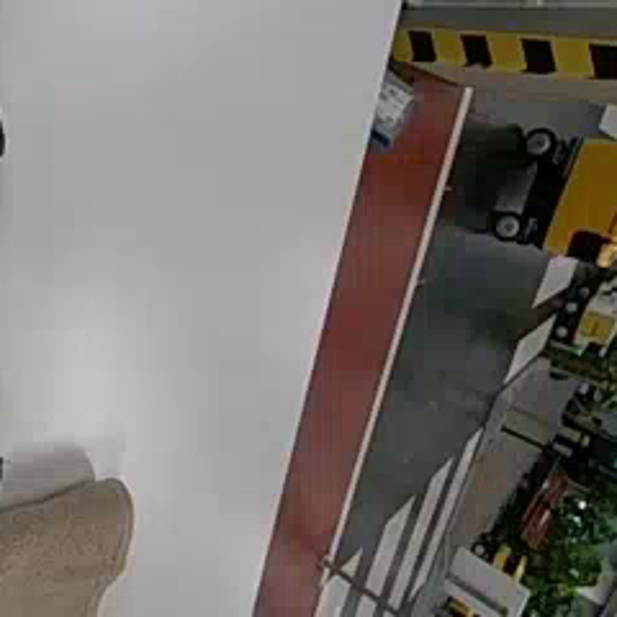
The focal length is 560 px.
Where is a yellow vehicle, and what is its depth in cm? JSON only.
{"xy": [572, 201], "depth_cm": 340.0}
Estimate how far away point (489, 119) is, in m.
3.055
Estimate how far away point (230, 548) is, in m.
0.539
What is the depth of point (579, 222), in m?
3.381
